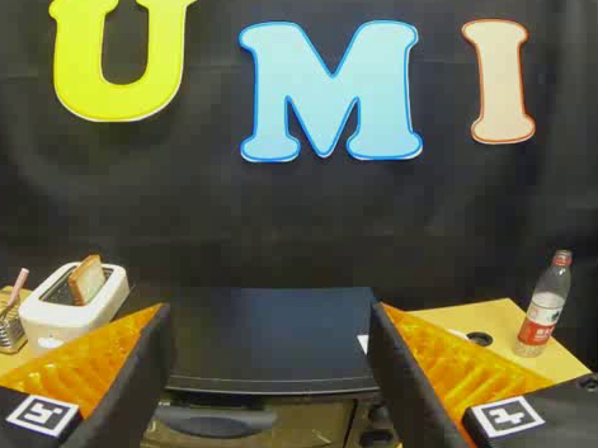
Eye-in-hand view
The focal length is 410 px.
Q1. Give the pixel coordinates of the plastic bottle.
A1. (x=544, y=307)

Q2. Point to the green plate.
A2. not in this picture

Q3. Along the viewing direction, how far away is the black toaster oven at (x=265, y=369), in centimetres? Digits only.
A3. 37.1

